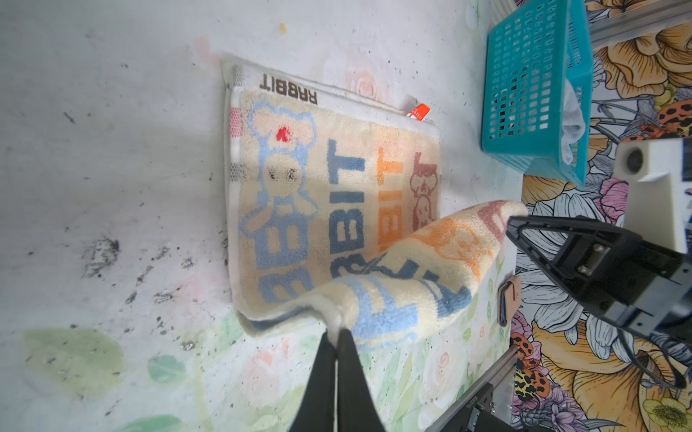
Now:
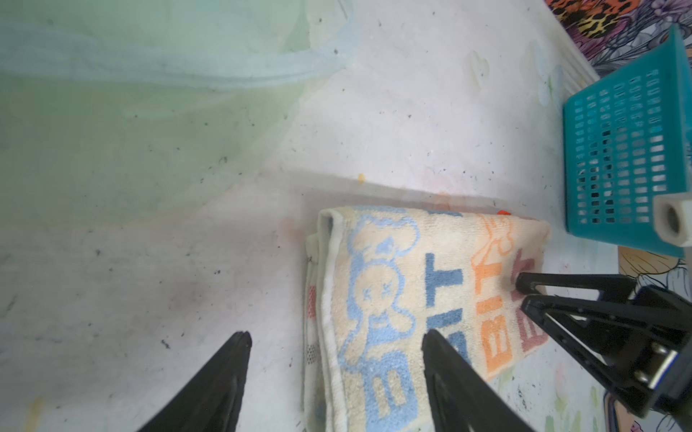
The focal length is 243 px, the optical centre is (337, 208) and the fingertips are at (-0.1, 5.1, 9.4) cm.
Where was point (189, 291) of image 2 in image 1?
[93, 74]
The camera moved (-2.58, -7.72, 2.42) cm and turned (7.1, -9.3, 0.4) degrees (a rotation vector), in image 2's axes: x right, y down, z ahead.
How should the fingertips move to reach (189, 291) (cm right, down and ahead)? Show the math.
Match in image 1: (93, 74)
Lens distortion: small
With the camera's turn undone = (93, 74) rotated by (-7.1, 9.3, -0.4) degrees = (171, 126)
Disparity in y = 126 - 291 = -165 px
Pixels from centre = 126 - 208 = -82 px
Depth = (focal length × move down - pixels from centre × move ahead) / disparity = (243 × (-7.72) - (-82) × 2.42) / (-165) = (-1875.96 - (-198.44)) / (-165) = -1677.52 / (-165) = 10.2 cm
Right of the camera ≈ -6.2 cm
Down from the camera ≈ 3.3 cm
From the fingertips = (right, down, depth) - fingertips = (-6.2, 3.3, 10.2) - (-0.1, 5.1, 9.4) = (-6.1, -1.8, 0.8) cm
Is that point where the fingertips would close? no
